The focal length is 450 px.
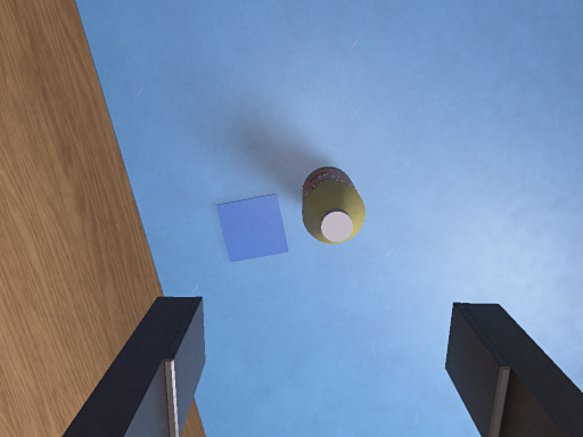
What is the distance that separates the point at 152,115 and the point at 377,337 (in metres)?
0.430

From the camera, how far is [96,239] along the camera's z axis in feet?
5.140

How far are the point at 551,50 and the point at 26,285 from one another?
1.721 m

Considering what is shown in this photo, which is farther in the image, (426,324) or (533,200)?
(426,324)

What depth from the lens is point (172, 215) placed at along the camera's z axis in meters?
0.603

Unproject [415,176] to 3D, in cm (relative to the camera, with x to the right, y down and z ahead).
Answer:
(16.0, -5.4, 58.1)

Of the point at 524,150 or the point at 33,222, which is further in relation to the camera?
the point at 33,222

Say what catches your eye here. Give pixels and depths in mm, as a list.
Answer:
- bottle [331,206]: 443 mm
- tile [253,228]: 601 mm

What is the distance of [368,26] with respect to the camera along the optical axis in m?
0.537

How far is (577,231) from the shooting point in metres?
0.593

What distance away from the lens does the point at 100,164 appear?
1.499 meters

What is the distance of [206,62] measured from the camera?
552 mm

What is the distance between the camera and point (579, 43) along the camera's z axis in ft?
1.755

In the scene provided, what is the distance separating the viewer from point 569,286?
613 millimetres

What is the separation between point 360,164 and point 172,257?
0.284 m

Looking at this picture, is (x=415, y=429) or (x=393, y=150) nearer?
(x=393, y=150)

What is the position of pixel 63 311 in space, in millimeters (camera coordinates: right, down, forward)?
(-834, 339, 1641)

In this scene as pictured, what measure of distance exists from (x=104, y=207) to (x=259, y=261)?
1101 mm
